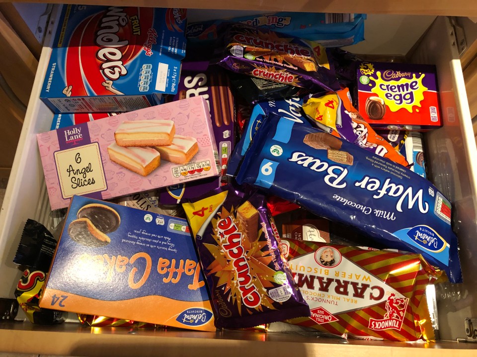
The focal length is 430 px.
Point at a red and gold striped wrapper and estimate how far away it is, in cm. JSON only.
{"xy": [359, 289], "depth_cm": 41.0}
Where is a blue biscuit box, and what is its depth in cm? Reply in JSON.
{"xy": [127, 267], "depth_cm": 40.1}
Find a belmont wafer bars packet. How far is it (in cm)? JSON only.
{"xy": [354, 189], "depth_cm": 41.3}
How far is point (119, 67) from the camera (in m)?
0.437
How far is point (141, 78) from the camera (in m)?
0.432
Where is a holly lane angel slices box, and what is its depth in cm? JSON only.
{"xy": [129, 152], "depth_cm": 42.9}
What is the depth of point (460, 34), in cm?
44.0
